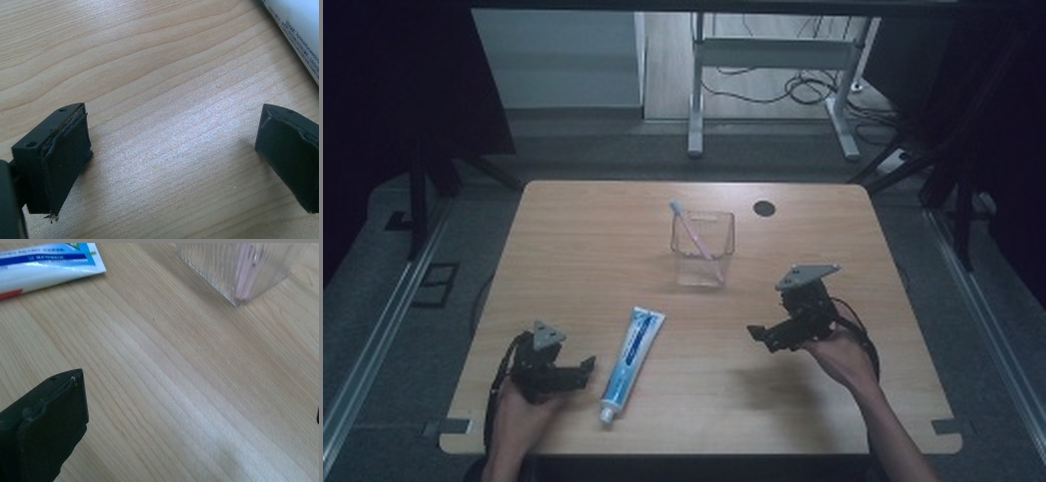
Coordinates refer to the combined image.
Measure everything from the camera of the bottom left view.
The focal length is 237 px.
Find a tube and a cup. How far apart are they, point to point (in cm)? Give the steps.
Tube: pixel (21, 267), depth ≈ 21.0 cm
Cup: pixel (244, 259), depth ≈ 18.0 cm
Gap in the image plane ≈ 19.2 cm
Depth gap = 21.0 - 18.0 = 3.0 cm
Total distance = √(gap in the image plane² + depth gap²) = √(19.2² + 3.0²) = 19.4 cm
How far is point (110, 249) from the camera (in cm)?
25.7
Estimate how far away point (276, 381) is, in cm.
19.0
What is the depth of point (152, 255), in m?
0.25
